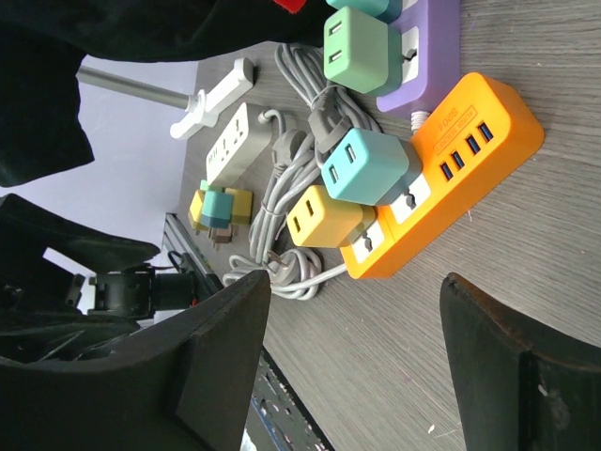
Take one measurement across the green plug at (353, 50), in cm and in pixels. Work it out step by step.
Physical span ≈ 4.9 cm
Endpoints: (324, 50), (400, 52)
Span in pixels = √((400 - 324)² + (52 - 50)²) = 76 px
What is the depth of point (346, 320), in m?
0.352
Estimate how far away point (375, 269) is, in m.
0.286
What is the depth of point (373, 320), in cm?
32.3
